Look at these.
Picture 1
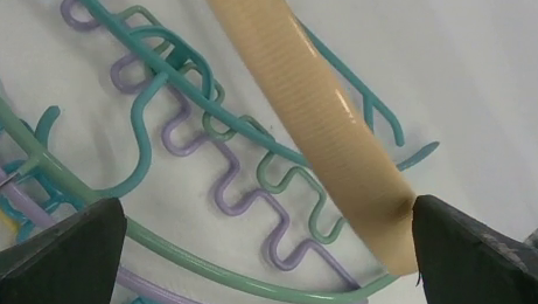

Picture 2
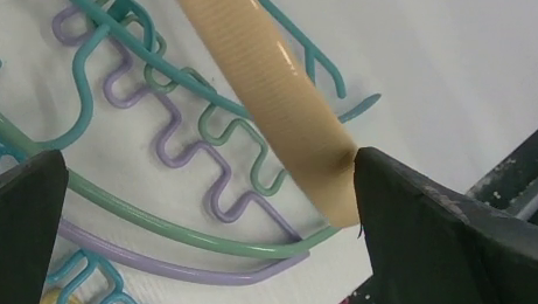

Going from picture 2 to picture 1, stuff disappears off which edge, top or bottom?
bottom
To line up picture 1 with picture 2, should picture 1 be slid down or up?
up
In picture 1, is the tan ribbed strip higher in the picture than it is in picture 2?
no
